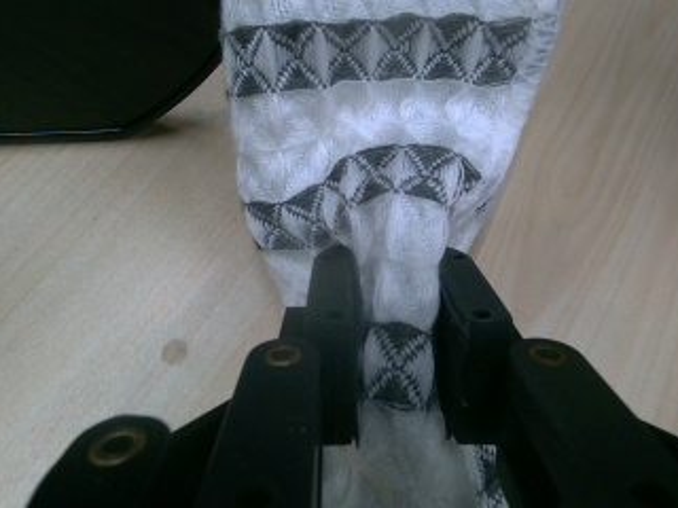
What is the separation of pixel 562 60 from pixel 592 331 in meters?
0.11

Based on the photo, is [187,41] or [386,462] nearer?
[386,462]

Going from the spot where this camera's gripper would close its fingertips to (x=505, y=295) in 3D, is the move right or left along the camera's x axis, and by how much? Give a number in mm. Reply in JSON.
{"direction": "right", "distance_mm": 41}

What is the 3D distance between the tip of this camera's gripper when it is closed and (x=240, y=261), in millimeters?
44

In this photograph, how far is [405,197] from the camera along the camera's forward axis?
0.08 meters

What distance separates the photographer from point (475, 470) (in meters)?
0.08

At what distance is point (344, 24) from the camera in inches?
3.32

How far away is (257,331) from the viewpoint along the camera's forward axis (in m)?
0.13

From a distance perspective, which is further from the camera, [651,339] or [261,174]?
[651,339]

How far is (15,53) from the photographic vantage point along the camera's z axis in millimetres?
138

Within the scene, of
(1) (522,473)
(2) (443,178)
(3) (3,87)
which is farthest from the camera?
(3) (3,87)

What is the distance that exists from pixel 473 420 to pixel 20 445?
0.345 ft

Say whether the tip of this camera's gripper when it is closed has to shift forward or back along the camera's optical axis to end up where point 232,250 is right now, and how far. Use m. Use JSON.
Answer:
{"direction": "forward", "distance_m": 0.020}

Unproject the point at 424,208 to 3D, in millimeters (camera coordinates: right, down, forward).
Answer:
(15, -8, 81)

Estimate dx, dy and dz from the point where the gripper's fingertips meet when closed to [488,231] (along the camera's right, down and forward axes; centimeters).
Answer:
(3.8, -1.5, 3.7)

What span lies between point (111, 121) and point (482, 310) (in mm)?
119

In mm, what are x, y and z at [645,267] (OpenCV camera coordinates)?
(107, 5, 158)

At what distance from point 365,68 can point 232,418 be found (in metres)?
0.06

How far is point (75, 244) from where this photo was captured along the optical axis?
12.6 centimetres

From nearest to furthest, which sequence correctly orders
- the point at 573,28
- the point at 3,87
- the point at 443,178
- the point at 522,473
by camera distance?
the point at 522,473 < the point at 443,178 < the point at 3,87 < the point at 573,28

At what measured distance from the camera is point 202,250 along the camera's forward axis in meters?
0.13

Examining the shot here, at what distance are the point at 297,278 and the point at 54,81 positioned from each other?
0.10 meters

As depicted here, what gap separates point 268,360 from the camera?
0.07 meters

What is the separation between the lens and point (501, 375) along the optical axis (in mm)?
71

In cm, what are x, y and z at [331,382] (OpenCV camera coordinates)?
(-0.1, 2.0, 7.0)

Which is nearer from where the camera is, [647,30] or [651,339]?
[651,339]
